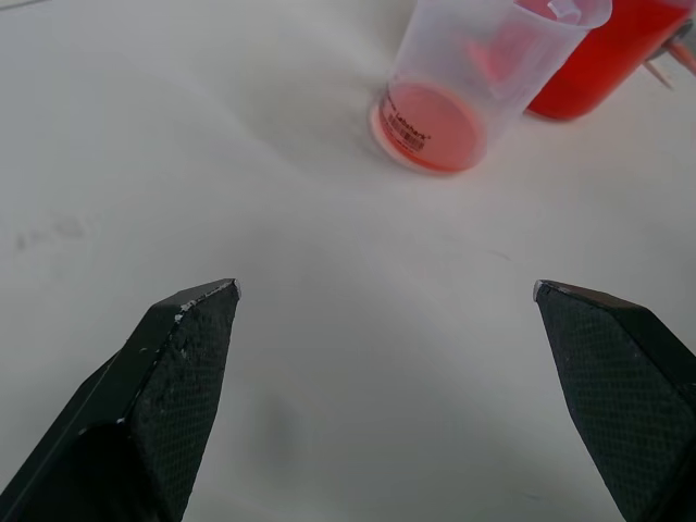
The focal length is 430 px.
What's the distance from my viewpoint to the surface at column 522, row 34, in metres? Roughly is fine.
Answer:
About 0.16 metres from the camera.
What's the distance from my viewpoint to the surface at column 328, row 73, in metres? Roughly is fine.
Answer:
About 0.23 metres from the camera.
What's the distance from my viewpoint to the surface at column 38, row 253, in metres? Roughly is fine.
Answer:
About 0.15 metres from the camera.
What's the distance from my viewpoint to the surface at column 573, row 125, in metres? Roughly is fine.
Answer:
About 0.28 metres from the camera.
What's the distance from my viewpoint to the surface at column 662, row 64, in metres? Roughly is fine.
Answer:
About 0.36 metres from the camera.
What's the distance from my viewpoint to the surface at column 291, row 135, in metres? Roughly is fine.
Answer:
About 0.20 metres from the camera.
